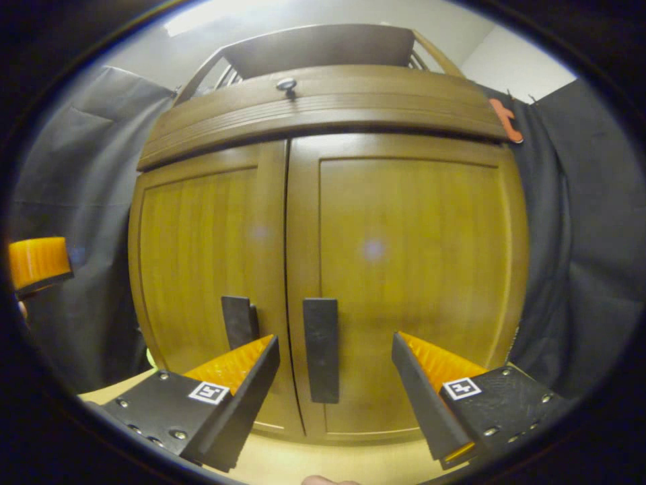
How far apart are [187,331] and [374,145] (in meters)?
0.349

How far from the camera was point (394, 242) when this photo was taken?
201 mm

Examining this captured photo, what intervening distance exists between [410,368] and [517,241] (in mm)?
204

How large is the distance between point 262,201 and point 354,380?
0.251 m

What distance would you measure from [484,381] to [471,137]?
0.907 feet

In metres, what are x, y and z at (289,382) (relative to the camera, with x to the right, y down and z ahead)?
(-0.044, 0.192, 0.209)

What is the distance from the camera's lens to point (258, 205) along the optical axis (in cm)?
21.9

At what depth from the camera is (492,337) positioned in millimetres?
174

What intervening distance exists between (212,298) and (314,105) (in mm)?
286

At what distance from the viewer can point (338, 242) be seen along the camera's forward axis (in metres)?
0.208

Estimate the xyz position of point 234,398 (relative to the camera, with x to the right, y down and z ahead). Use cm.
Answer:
(-4.2, 8.0, 6.7)

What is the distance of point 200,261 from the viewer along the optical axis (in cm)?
22.6

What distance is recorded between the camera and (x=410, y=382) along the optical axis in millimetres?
93

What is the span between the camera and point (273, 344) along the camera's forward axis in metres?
0.140

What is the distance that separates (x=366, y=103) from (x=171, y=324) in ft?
1.362

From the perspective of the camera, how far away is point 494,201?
0.594 ft

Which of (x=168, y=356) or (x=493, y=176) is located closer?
(x=493, y=176)

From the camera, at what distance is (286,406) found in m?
0.209

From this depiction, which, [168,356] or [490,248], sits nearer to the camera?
[490,248]

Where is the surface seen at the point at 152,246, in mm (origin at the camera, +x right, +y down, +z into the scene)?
(-238, 5, 231)
